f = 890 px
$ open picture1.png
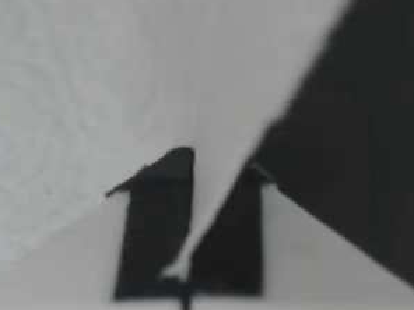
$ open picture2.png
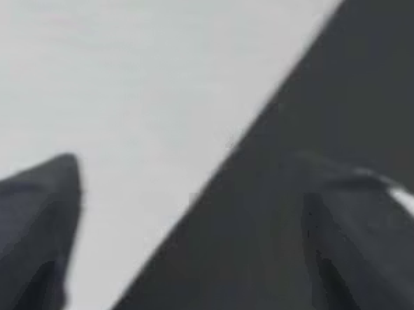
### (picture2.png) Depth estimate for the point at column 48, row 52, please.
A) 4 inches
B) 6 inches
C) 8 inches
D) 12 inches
D

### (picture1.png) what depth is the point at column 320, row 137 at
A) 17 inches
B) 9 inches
B

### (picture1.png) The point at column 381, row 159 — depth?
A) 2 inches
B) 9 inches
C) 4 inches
B

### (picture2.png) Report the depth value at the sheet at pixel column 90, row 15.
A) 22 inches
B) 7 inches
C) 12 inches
C

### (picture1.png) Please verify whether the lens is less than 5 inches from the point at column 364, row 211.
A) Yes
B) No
B

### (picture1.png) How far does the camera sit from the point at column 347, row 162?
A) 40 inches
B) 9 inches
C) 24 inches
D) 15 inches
B

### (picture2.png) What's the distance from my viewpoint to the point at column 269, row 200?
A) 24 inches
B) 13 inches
B

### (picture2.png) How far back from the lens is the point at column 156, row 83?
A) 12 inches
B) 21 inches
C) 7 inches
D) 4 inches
A

